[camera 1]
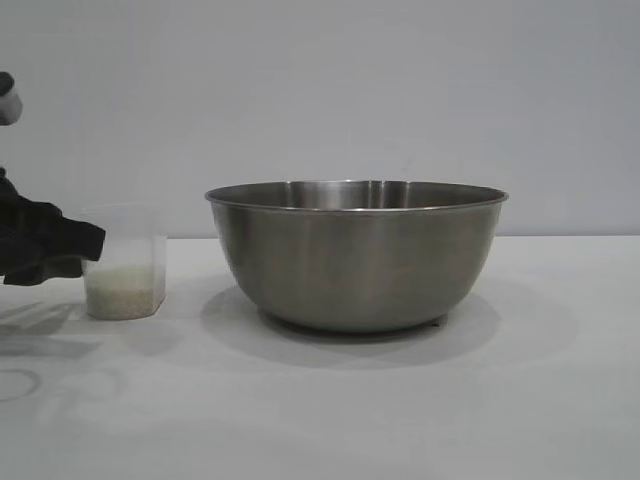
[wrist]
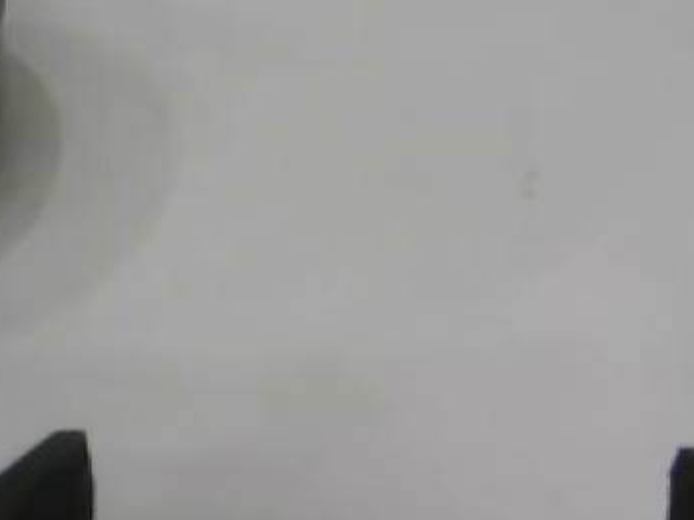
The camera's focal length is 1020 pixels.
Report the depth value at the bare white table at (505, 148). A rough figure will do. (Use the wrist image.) 474 mm.
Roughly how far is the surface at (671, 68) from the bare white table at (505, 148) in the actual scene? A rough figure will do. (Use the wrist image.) 104 mm.
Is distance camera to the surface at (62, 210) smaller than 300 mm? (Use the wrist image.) No.
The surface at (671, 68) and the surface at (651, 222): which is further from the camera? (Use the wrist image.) The surface at (671, 68).
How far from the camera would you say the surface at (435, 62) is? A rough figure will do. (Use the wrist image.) 520 mm.
